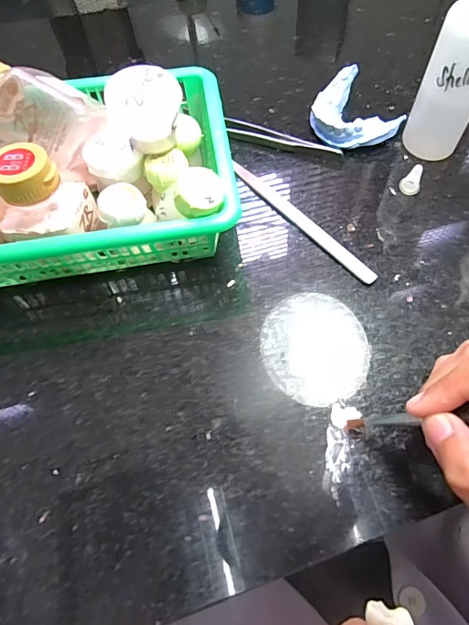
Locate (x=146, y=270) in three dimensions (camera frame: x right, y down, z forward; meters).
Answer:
(-0.054, -0.029, 0.277)

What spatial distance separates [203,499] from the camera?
21.8 centimetres

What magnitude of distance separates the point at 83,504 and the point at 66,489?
11mm

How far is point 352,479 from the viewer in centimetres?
21.5

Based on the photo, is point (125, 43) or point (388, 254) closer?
point (388, 254)

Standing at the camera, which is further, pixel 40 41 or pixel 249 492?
pixel 40 41

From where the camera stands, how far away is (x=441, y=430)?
174 mm

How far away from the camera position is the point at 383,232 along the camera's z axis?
0.271 meters

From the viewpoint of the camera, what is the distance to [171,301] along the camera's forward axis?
264 mm

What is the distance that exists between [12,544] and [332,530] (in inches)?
5.68

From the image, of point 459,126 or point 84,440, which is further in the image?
point 459,126

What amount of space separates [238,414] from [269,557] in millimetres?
64

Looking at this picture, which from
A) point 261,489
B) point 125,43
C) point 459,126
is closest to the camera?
point 261,489

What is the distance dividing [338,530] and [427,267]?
15.7cm

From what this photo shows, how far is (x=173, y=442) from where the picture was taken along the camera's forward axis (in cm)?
23.1

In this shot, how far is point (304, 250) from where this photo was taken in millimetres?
270

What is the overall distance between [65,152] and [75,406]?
0.453 ft

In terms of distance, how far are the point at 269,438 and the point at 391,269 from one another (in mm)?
126

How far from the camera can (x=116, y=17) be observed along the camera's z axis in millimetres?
429

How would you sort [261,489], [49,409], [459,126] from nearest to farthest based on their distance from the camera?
[261,489] → [49,409] → [459,126]

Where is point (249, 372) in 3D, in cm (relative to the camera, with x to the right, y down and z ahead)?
(1.0, 3.1, 24.1)

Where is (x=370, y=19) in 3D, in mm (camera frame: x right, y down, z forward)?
(173, -373, 485)

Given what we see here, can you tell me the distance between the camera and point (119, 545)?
0.214 m
